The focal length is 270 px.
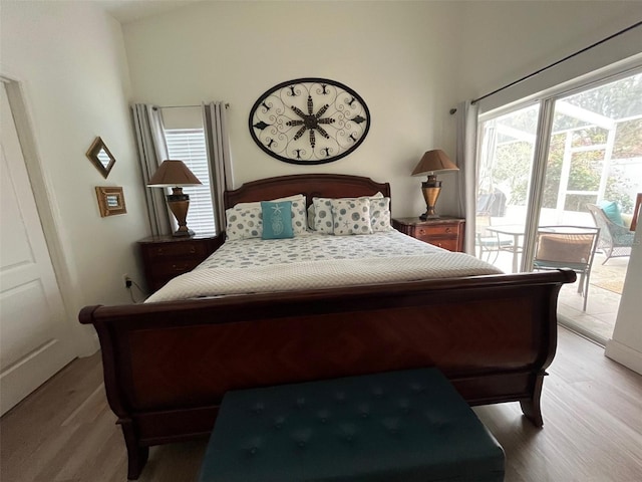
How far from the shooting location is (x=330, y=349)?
1223 millimetres

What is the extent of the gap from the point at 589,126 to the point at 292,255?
8.17ft

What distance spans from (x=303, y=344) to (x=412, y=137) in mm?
2997

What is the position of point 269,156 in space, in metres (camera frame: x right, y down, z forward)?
(-0.60, -0.99, 3.17)

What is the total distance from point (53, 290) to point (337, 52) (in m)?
3.44

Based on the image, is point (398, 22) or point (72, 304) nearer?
point (72, 304)

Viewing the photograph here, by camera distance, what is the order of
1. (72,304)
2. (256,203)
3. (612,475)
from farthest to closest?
(256,203) > (72,304) > (612,475)

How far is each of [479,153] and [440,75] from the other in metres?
1.03

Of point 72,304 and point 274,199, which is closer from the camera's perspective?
point 72,304

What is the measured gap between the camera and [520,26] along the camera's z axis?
7.95ft

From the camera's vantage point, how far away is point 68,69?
2.12 metres

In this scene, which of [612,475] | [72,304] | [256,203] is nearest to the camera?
[612,475]

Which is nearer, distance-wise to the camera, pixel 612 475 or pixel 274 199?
pixel 612 475

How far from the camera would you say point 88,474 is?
1.24m

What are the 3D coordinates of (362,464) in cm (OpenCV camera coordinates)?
(12, 67, 81)

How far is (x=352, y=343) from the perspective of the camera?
122 centimetres

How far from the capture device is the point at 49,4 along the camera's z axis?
1950 mm

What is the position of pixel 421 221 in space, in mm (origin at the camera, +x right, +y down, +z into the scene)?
(1171, -227, 3154)

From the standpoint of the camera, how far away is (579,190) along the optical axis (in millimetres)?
2209

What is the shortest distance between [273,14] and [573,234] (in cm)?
358

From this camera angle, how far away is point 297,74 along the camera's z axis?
3062 millimetres

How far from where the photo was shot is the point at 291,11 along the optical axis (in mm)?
2926

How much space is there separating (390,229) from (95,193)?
2764mm
